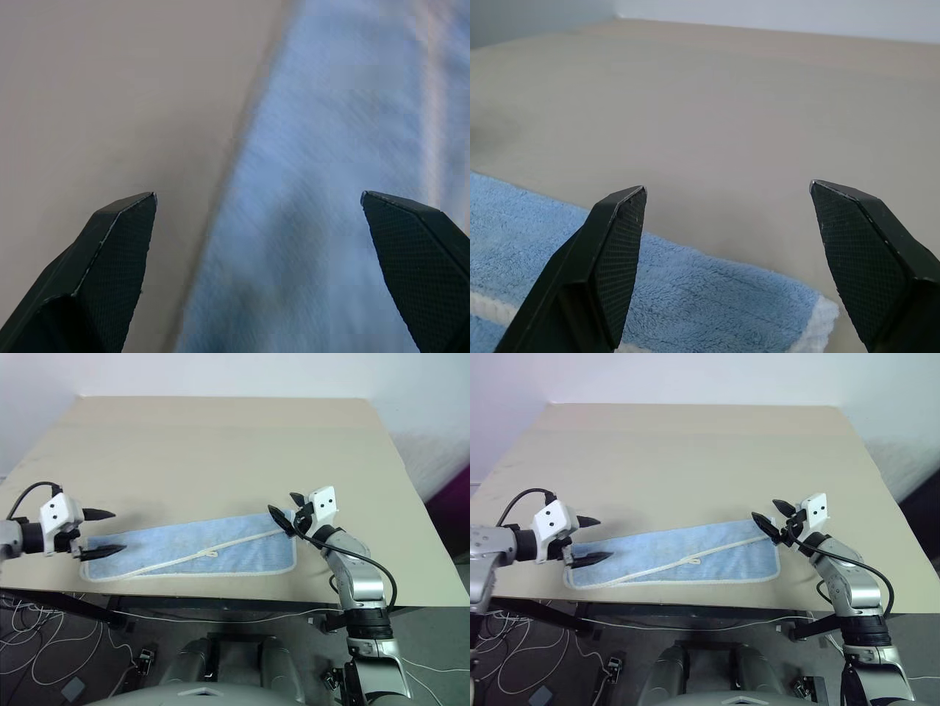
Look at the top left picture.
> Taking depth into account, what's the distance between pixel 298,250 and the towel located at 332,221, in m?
0.023 m
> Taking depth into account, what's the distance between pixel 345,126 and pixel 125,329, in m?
0.147 m
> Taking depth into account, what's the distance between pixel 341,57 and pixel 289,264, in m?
0.130 m
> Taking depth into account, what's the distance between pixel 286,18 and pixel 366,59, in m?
0.059 m
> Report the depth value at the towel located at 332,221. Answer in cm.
15.2 cm
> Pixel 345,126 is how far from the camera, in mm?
170 mm
